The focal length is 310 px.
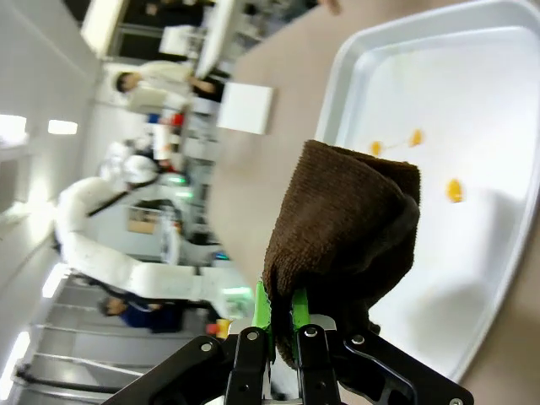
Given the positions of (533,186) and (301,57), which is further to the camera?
(301,57)

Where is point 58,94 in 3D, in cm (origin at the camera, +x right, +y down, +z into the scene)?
(-273.3, -146.8, 311.7)

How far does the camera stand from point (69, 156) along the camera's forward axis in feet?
13.238

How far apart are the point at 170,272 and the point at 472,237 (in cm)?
85.6

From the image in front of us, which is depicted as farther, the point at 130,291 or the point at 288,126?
the point at 130,291

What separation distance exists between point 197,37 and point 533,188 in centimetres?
484.2

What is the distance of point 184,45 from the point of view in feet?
13.119

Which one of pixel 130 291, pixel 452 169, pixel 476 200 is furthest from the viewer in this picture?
pixel 130 291

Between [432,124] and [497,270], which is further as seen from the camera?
[432,124]

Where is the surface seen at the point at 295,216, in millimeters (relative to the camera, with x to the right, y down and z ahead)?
(10, 4, 125)

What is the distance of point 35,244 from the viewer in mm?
3024

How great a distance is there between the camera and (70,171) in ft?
13.698

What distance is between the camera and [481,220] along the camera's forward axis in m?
0.208

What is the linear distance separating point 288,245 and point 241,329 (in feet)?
0.124

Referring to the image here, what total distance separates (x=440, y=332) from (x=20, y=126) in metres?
3.483

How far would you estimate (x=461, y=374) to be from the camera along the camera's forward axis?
0.182 metres

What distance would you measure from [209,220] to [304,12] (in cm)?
162.9

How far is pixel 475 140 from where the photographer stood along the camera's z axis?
217mm

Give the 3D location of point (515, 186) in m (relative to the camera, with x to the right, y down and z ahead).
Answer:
(0.185, -0.016, 0.180)

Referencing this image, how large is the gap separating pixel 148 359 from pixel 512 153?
13.373 ft

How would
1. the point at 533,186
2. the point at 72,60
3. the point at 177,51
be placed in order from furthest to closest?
the point at 177,51
the point at 72,60
the point at 533,186

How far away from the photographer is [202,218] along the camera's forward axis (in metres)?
2.427

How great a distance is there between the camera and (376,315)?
30.4cm
